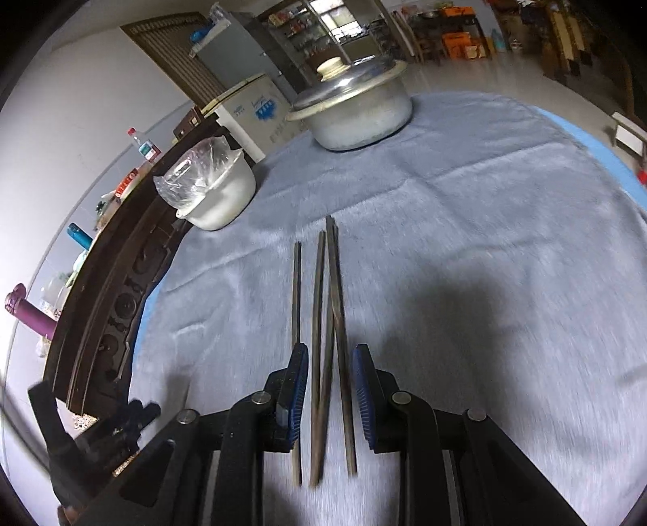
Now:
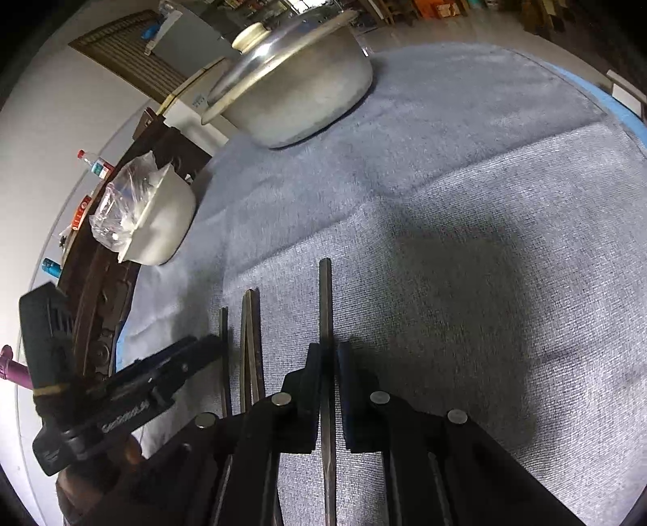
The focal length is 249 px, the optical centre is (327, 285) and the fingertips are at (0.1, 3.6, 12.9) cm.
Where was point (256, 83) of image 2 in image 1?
[340, 102]
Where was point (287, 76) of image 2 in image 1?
[358, 102]
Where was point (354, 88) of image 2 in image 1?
[400, 117]
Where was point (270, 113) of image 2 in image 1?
[342, 124]
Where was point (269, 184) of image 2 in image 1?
[334, 172]
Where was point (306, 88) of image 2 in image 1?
[369, 112]
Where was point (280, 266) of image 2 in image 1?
[350, 213]
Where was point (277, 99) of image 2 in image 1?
[350, 116]
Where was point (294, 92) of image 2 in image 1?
[360, 114]
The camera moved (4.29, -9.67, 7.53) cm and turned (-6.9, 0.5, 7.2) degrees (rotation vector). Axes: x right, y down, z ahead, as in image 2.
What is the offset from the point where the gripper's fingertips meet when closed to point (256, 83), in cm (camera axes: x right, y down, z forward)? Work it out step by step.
Same point in image 1: (340, 102)
Lens distortion: too large to triangulate
Depth by eye ≈ 14.6 cm
Right of the camera ≈ -5.8 cm
Down from the camera ≈ -16.4 cm
From the fingertips = (right, down, depth) − fingertips = (-5.8, -16.4, 14.6) − (0.1, 3.6, 12.9) = (-5.9, -20.0, 1.7) cm
Is that point where the fingertips would close? no
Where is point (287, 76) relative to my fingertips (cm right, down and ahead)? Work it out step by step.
Same point in image 1: (358, 102)
Lens distortion: too large to triangulate
Depth by eye ≈ 15.3 cm
Right of the camera ≈ -3.4 cm
Down from the camera ≈ -17.6 cm
From the fingertips = (right, down, depth) − fingertips = (-3.4, -17.6, 15.3) − (0.1, 3.6, 12.9) = (-3.5, -21.2, 2.4) cm
Is that point where the fingertips would close? no
